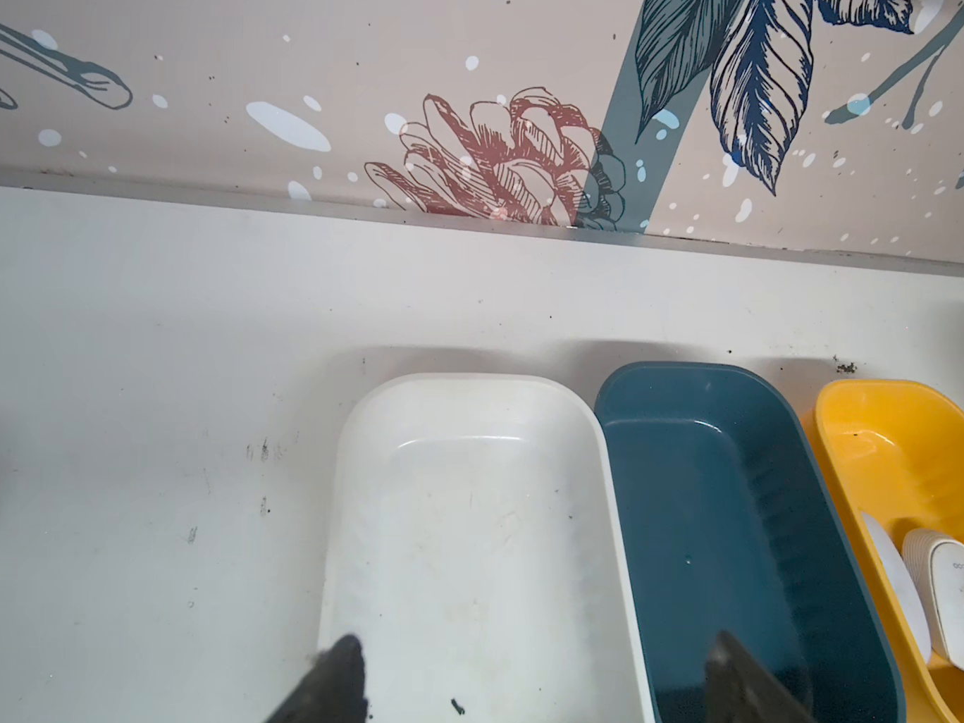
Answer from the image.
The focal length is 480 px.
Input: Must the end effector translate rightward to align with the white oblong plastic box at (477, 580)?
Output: no
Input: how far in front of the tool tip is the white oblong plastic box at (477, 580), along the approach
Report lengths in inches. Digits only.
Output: 6.4
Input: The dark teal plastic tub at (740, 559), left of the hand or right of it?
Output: right
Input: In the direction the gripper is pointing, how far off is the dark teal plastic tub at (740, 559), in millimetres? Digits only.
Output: 203
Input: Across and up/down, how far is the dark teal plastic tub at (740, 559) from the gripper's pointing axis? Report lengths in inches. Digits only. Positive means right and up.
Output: [6.2, -7.3]
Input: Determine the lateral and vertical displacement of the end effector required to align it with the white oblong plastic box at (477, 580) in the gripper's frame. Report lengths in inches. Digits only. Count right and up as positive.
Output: [-1.4, -6.3]
